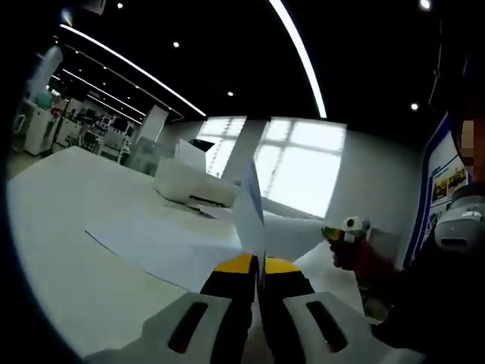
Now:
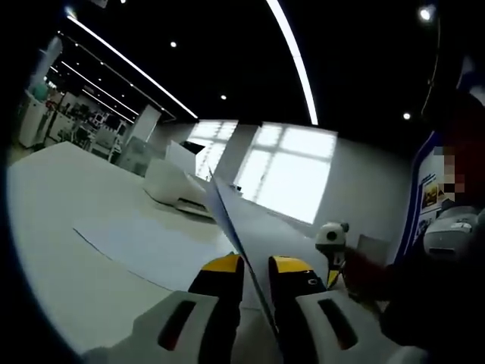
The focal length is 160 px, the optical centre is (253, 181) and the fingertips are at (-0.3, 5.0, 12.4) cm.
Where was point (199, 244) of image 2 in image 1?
[211, 241]
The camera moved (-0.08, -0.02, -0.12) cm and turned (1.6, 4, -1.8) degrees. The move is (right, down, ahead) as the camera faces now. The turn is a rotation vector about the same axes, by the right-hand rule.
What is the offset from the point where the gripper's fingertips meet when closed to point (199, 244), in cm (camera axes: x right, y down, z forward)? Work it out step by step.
Match in image 1: (211, 241)
Lens distortion: small
With the camera's turn undone = (211, 241) rotated by (-1.6, -4, 1.8) degrees = (196, 246)
Disparity in x = 196 − 199 = -3 px, too small to triangulate
Estimated depth ≈ 33.3 cm
Right of the camera ≈ -12.4 cm
Down from the camera ≈ 14.4 cm
From the fingertips = (right, down, depth) − fingertips = (-12.4, 14.4, 33.3) − (-0.3, 5.0, 12.4) = (-12.1, 9.4, 20.9) cm
Would closing now pinch that exact spot? no
